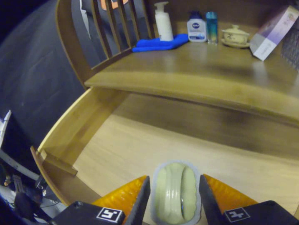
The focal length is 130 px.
The point at column 76, row 89 lies at roughly 97.0 cm from the camera.
In this image, the depth of the white lotion bottle seen at column 197, row 26 is roughly 31.9 cm.
Along the camera's viewing axis, the point at column 227, row 168 is 17.1 cm out.
